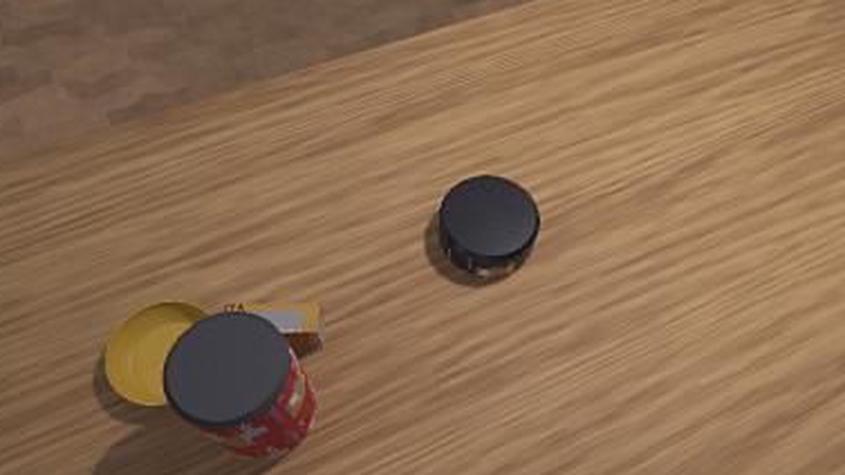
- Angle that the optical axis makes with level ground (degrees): 61°
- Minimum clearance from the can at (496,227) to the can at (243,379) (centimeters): 15.1 cm
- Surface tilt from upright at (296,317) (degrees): 89°
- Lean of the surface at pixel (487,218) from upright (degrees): 90°
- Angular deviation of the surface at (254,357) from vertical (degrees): 90°
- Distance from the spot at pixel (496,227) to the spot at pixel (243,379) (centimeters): 23.5 cm
